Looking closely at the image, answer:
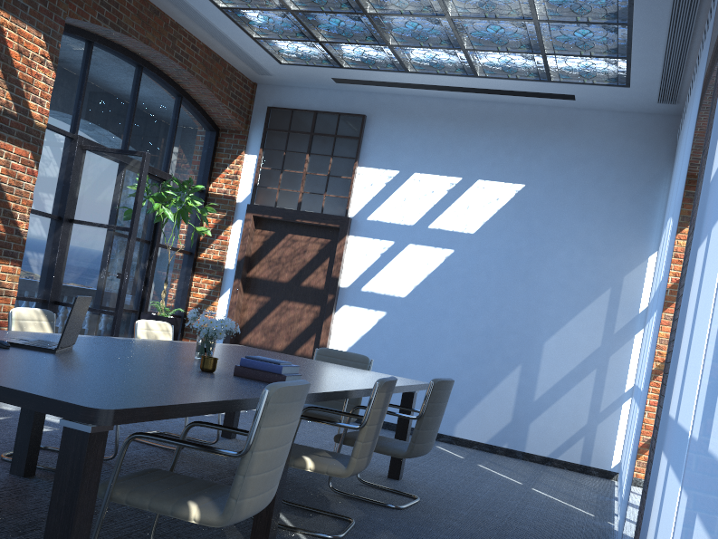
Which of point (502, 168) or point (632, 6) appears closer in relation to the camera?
point (632, 6)

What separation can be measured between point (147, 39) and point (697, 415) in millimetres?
7410

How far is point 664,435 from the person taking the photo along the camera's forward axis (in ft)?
9.69

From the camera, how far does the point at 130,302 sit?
366 inches

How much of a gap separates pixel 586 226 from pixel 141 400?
23.6 ft

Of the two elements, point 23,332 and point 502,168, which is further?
point 502,168

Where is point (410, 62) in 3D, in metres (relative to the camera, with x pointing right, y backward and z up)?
(0.55, -8.72, 2.19)

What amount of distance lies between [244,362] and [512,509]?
9.64 ft

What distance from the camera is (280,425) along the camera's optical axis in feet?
10.2

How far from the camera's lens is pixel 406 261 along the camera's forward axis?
9624 millimetres

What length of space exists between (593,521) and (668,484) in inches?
161

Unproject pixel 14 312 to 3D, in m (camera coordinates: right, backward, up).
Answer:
(-2.09, -4.80, -0.26)

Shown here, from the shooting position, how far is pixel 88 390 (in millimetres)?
2686

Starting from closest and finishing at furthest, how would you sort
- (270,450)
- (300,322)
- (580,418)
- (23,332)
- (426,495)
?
(270,450)
(23,332)
(426,495)
(580,418)
(300,322)

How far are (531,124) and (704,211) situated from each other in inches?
260

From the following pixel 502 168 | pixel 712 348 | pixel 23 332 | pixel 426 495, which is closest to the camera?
pixel 712 348

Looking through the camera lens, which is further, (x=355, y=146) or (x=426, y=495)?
(x=355, y=146)

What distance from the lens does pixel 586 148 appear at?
9.15 meters

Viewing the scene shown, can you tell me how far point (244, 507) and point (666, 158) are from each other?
7.27 metres

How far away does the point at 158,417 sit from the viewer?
2642 millimetres

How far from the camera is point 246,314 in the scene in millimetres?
10242

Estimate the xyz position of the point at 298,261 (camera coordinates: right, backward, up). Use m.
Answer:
(-0.77, -10.11, 0.10)

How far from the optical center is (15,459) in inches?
176
